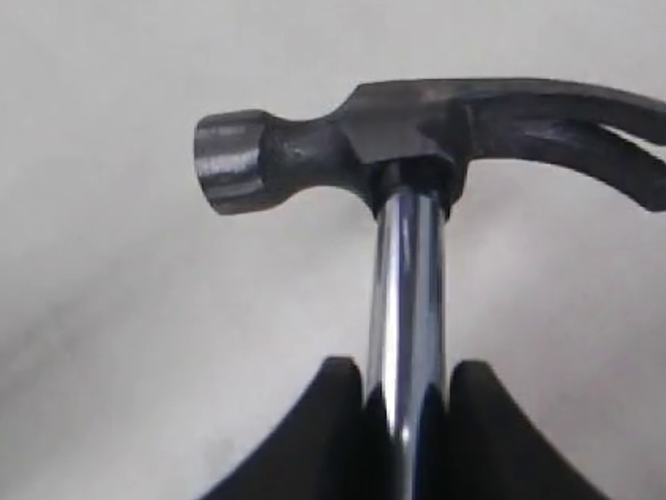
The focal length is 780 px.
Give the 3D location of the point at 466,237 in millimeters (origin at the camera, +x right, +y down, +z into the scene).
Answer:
(41, -4, 238)

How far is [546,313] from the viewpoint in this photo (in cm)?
23.2

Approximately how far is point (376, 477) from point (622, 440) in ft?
0.487

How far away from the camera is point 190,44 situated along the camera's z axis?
258mm

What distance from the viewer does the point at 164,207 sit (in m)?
0.257

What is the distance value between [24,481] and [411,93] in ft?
0.638

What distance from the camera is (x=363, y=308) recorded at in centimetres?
24.3

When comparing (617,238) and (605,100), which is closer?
(605,100)

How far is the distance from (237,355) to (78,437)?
2.23 inches

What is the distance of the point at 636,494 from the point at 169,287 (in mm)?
156

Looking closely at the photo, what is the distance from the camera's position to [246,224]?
251 mm

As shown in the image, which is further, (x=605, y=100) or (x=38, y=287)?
(x=38, y=287)

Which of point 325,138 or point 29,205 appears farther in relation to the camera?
point 29,205

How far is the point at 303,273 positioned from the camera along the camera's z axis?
0.811 ft

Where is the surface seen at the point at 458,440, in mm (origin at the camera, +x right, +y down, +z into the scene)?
(16, 24, 98)

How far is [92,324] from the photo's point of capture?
10.15 inches

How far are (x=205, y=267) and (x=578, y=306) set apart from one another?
0.384 feet

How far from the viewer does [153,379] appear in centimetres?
25.4

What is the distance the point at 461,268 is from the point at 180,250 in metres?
0.090

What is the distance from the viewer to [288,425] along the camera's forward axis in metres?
0.094

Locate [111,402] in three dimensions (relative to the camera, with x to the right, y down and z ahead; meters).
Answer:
(-0.070, 0.048, 0.255)
